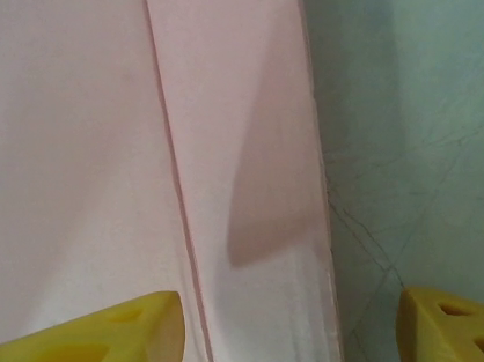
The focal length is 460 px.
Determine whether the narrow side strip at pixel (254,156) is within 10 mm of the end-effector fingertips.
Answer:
no
